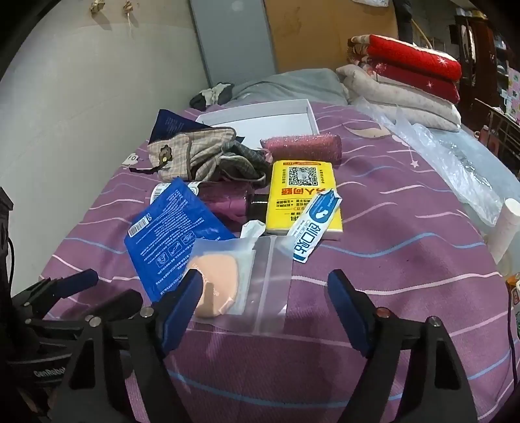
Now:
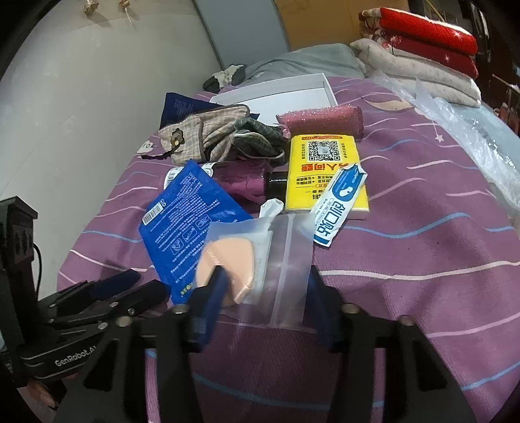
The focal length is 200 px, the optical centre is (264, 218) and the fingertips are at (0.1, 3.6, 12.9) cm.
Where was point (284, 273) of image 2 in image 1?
[266, 287]
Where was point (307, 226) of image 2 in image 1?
[287, 245]
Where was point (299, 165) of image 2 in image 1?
[279, 189]
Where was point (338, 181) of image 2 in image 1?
[315, 204]
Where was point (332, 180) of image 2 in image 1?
[310, 204]
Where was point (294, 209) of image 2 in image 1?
[274, 229]
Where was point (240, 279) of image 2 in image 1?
[224, 292]
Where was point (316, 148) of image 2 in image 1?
[296, 173]
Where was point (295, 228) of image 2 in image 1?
[276, 247]
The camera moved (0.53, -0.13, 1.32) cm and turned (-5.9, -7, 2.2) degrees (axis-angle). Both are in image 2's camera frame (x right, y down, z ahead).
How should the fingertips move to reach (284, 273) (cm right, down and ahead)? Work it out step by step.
In image 1: (266, 287)
Lens distortion: small
Without the rotation = (266, 287) rotated by (5.9, 7, -2.2) degrees = (292, 265)
Shift in x = 292 - 284 = 8 px, too small to triangulate
Depth ≈ 11.7 cm
Right of the camera = (x - centre x) × depth / focal length = (284 - 264) × 11.7 / 200 = 1.2 cm
Down from the camera = (y - centre y) × depth / focal length = (273 - 218) × 11.7 / 200 = 3.2 cm
From the fingertips = (right, down, depth) - fingertips = (1.2, 3.2, 11.7) - (0.1, 3.6, 12.9) = (1.1, -0.4, -1.2) cm
Between the fingers? yes
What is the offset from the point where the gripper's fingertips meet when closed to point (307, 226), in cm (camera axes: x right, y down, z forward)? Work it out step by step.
In image 1: (287, 245)
Lens distortion: small
Without the rotation = (287, 245) rotated by (5.9, 7, -2.2) degrees = (313, 223)
Shift in x = 313 - 307 = 6 px, too small to triangulate
Depth ≈ 13.2 cm
Right of the camera = (x - centre x) × depth / focal length = (307 - 264) × 13.2 / 200 = 2.8 cm
Down from the camera = (y - centre y) × depth / focal length = (226 - 218) × 13.2 / 200 = 0.5 cm
From the fingertips = (right, down, depth) - fingertips = (2.8, 0.5, 13.2) - (0.1, 3.6, 12.9) = (2.7, -3.1, 0.3) cm
Between the fingers? no
